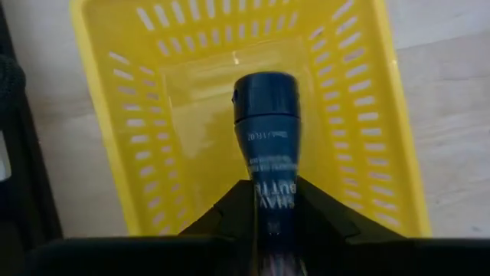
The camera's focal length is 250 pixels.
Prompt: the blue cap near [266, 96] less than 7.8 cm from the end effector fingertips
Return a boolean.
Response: true

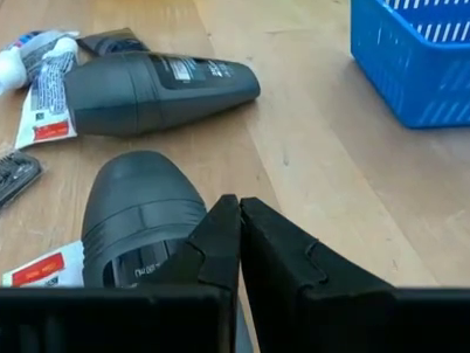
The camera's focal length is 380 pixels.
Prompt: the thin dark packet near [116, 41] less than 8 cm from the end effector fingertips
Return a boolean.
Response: false

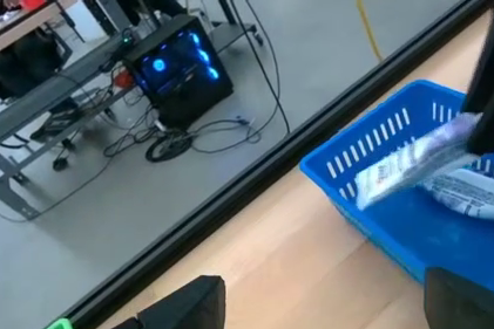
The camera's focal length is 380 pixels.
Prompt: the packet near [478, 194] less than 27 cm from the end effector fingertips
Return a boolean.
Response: true

